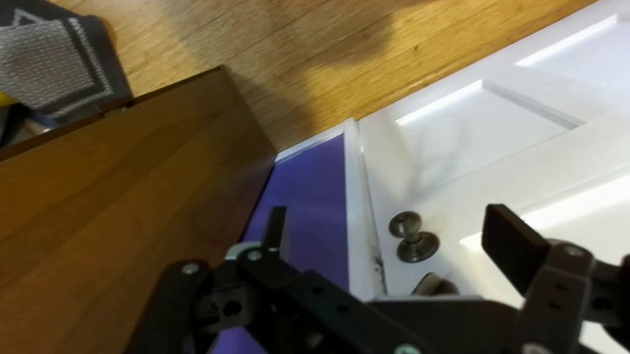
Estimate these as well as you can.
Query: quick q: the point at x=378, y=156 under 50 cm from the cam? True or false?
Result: False.
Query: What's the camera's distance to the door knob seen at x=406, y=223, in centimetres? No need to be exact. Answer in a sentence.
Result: From the viewpoint of this photo, the door knob seen at x=406, y=223 is 55 cm away.
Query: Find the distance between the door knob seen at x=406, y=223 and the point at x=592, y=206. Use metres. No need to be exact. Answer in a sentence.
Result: The vector from the door knob seen at x=406, y=223 to the point at x=592, y=206 has a length of 0.25 m.
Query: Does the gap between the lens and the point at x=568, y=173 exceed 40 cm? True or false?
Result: True.
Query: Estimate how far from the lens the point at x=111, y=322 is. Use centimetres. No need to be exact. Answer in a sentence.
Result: The camera is separated from the point at x=111, y=322 by 50 cm.
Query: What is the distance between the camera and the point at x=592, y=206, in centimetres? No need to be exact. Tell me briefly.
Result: The point at x=592, y=206 sits 49 cm from the camera.
